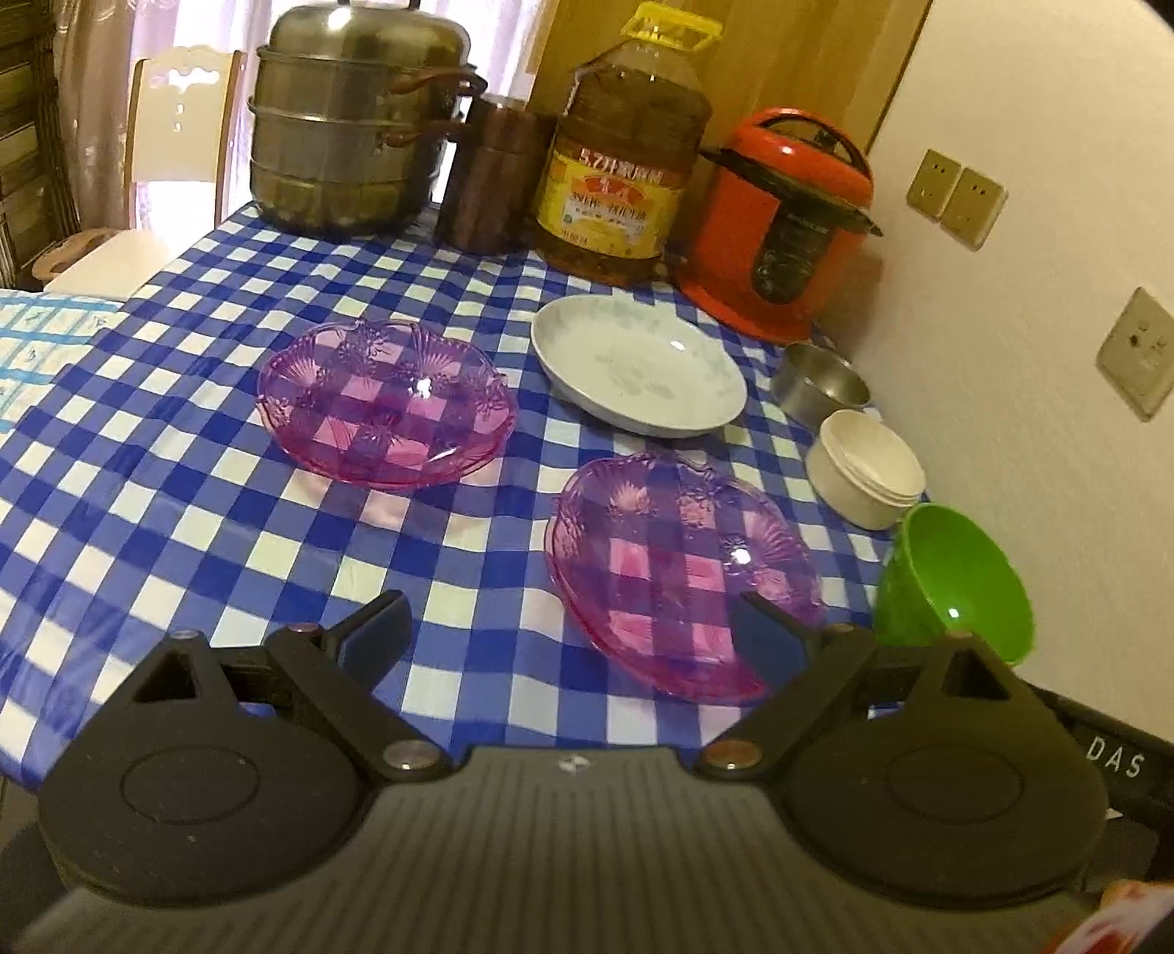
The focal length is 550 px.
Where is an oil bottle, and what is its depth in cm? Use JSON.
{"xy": [637, 111], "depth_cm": 50.0}
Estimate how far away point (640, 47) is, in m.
0.480
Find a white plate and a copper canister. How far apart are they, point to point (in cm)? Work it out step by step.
White plate: pixel (625, 359), depth ≈ 52.5 cm
Copper canister: pixel (503, 144), depth ≈ 56.5 cm
Gap in the image plane ≈ 30.6 cm
Depth gap = 56.5 - 52.5 = 4.0 cm
Distance = sqrt(gap in the image plane^2 + depth gap^2) = sqrt(30.6^2 + 4.0^2) = 30.9 cm
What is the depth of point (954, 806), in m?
0.042
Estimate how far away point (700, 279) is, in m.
0.670
